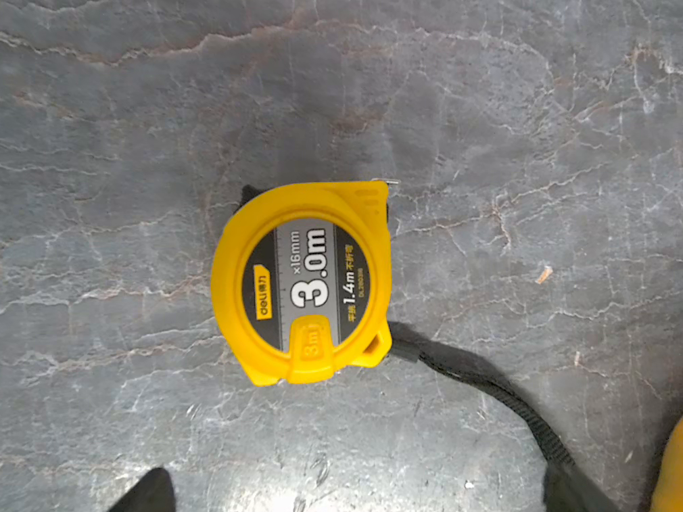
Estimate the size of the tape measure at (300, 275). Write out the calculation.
Physical span ≈ 5.8 cm
Edge pixels: (297, 184), (304, 382)
Span in the image = √((304 - 297)² + (382 - 184)²) = 198 px
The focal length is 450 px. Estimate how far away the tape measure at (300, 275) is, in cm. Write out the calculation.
Distance = focal length · physical span / span in the image = 450 · 5.8 / 198 = 13.2 cm
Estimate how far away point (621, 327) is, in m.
0.202
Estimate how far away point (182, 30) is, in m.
0.158
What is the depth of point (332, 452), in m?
0.178
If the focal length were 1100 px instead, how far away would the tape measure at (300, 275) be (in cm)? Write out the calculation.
Distance = focal length · physical span / span in the image = 1100 · 5.8 / 198 = 32.2 cm
